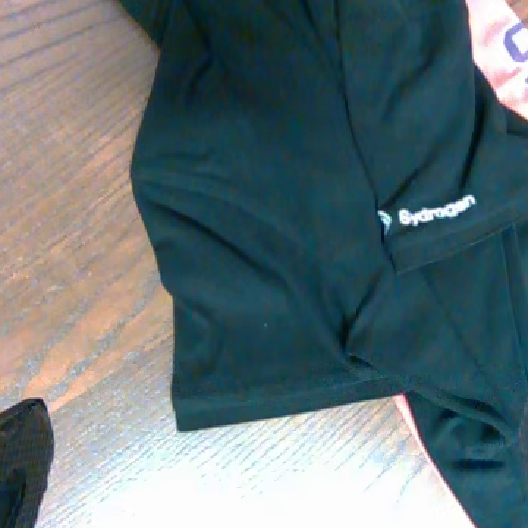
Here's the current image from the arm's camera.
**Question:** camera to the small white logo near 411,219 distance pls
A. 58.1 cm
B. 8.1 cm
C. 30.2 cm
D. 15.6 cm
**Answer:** C. 30.2 cm

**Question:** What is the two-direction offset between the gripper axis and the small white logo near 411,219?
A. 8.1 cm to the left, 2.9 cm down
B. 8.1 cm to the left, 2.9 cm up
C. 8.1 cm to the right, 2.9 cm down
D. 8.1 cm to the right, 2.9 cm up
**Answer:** C. 8.1 cm to the right, 2.9 cm down

